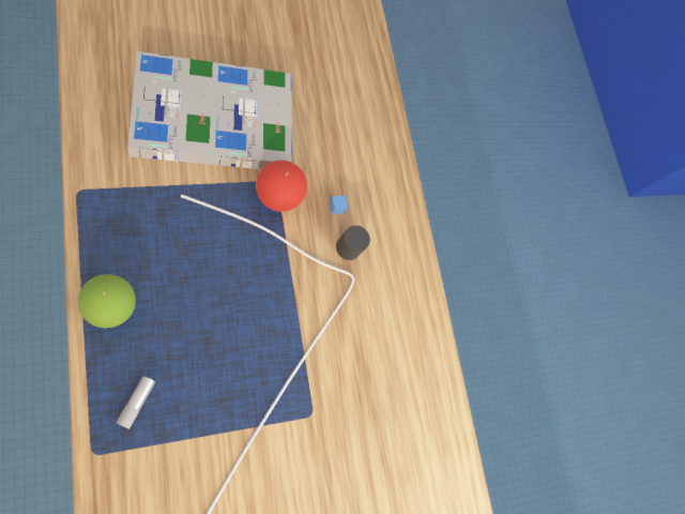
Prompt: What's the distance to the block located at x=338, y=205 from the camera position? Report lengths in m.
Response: 0.906 m

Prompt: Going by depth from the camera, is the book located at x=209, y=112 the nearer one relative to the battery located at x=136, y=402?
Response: no

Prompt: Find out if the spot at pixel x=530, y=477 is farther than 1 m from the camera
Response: yes

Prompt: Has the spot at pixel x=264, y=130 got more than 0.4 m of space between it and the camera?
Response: yes

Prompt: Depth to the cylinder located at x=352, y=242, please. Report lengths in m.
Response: 0.867 m

